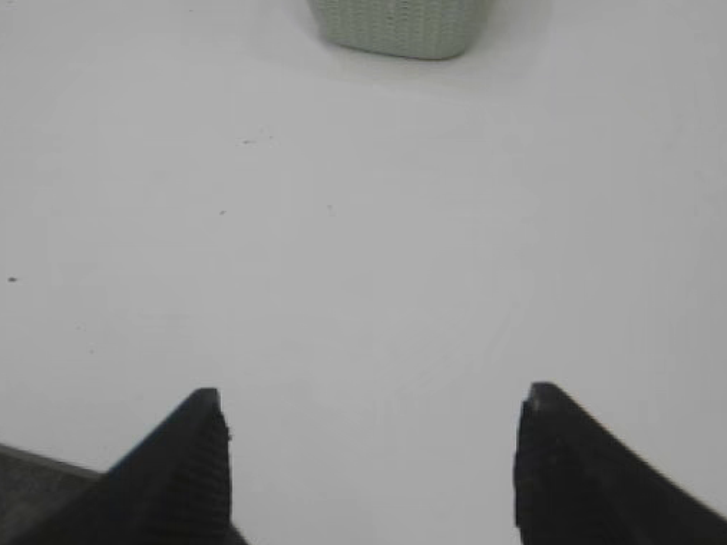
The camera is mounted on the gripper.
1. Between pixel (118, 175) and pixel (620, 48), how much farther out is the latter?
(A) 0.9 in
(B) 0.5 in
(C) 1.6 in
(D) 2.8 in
D
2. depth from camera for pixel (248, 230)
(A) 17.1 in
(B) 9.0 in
A
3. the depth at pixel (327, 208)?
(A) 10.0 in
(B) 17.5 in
B
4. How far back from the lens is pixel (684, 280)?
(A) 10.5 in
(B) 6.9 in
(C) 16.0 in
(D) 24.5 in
C
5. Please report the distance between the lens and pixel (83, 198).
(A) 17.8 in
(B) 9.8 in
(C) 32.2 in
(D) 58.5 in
A
